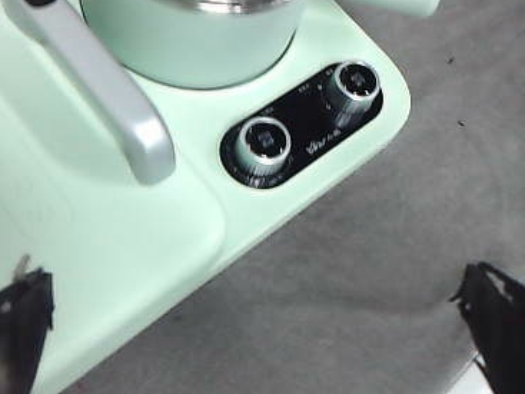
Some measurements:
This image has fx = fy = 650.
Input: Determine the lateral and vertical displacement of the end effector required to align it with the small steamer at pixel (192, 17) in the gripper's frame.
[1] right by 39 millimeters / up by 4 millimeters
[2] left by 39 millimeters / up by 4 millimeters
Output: [2]
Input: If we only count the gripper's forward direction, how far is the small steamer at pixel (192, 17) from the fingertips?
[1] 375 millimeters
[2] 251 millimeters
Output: [2]
